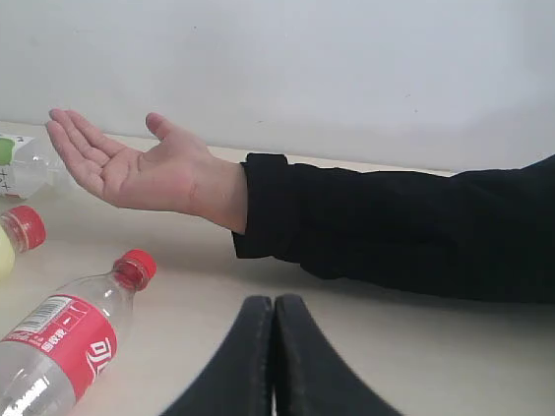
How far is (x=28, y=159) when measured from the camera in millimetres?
547

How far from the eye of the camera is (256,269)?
469mm

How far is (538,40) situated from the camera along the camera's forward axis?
0.592 metres

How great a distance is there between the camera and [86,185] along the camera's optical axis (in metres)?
0.423

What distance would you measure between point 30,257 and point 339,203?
0.304m

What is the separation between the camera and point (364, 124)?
0.671 metres

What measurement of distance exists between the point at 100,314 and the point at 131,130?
1.470 ft

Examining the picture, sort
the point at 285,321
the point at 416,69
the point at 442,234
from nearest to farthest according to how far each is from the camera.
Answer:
the point at 285,321
the point at 442,234
the point at 416,69

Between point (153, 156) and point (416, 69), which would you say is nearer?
point (153, 156)

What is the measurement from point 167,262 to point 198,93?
298mm

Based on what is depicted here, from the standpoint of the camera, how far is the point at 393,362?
37.2 centimetres

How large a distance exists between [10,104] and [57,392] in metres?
0.597

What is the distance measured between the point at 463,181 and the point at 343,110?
294 millimetres

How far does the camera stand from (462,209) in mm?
378

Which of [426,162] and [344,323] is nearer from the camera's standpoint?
[344,323]

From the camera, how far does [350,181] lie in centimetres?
39.8

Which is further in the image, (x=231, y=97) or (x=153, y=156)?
(x=231, y=97)

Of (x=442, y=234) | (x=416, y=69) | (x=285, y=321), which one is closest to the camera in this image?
(x=285, y=321)

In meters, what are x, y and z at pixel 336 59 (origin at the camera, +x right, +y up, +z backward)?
(0.076, 0.194, -0.632)

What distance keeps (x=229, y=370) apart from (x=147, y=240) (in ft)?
1.435

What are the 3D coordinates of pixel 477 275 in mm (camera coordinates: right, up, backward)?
(153, -52, -377)

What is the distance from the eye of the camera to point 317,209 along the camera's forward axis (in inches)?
15.21

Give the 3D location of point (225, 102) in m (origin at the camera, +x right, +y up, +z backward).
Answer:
(-0.073, 0.148, -0.679)
